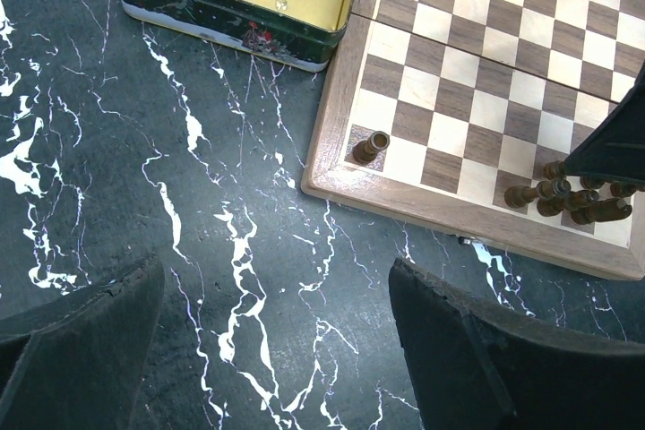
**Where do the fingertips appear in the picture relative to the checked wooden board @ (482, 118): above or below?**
Below

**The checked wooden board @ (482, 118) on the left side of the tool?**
No

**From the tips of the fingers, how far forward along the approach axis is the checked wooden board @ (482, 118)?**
About 17.5 centimeters

